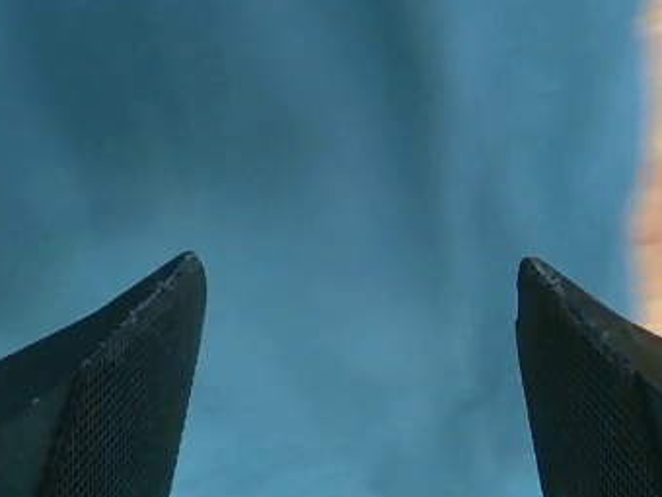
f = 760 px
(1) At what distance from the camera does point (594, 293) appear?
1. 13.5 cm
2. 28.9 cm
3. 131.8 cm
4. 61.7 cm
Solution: 2
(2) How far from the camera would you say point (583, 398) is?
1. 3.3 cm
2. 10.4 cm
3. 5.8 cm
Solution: 2
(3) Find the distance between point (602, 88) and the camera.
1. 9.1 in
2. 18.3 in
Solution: 1
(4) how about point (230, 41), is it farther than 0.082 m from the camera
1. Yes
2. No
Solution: 1
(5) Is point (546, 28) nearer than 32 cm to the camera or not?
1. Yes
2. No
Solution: 1
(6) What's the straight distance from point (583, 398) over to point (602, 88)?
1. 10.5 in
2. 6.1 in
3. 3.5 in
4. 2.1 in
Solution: 2
